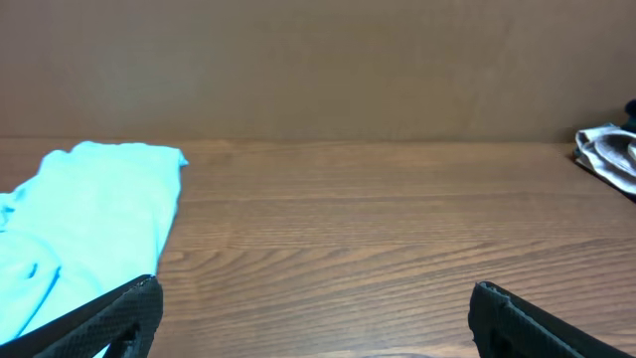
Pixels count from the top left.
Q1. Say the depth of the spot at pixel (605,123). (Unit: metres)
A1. Looks like 0.644m.

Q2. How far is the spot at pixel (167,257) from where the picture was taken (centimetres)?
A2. 34.8cm.

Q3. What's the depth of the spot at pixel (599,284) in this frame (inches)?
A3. It's roughly 14.3in from the lens.

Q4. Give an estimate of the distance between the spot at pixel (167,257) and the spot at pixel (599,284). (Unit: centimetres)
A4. Approximately 48.4cm.

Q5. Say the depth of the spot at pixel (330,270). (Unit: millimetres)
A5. The camera is 351mm from the spot at pixel (330,270).

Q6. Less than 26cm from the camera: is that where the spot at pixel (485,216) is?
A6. no

